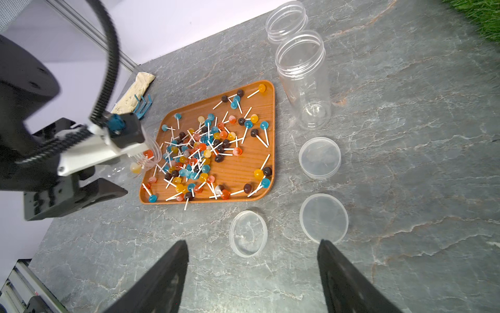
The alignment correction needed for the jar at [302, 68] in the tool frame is 2.0 inches to the right and 3.1 inches up.
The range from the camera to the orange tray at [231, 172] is 12.0 inches.
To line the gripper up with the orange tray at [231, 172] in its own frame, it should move 1.4 inches to the left and 3.1 inches down.
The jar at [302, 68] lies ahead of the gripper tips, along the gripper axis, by 5.4 inches.
